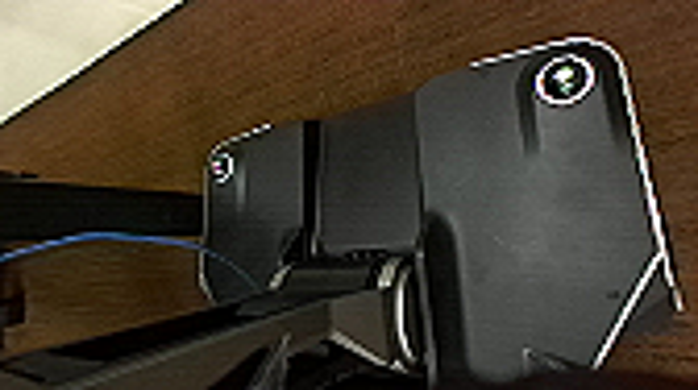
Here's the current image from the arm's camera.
Question: Tell me if the surface at <334, 130> is beyond 1600 mm from the camera. Return a boolean.
Answer: false

Question: Now determine: the surface at <430, 172> or the surface at <641, 155>, which is farther from the camera? Answer in a sentence.
Answer: Between the surface at <430, 172> and the surface at <641, 155>, the object deeper in the scene is the surface at <430, 172>.

Question: Next: the surface at <454, 114> or the surface at <280, 39>, which is closer to the camera? Answer in a sentence.
Answer: Between the surface at <454, 114> and the surface at <280, 39>, the lens is nearest to the surface at <454, 114>.

